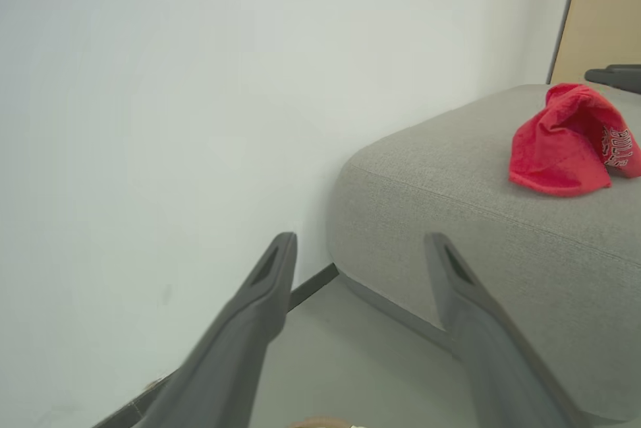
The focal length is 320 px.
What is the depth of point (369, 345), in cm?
62.2
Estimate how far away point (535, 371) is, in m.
0.06
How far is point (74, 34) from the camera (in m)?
0.30
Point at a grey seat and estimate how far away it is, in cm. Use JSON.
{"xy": [594, 263], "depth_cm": 35.9}
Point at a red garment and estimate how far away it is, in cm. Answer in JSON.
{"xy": [576, 140], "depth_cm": 39.2}
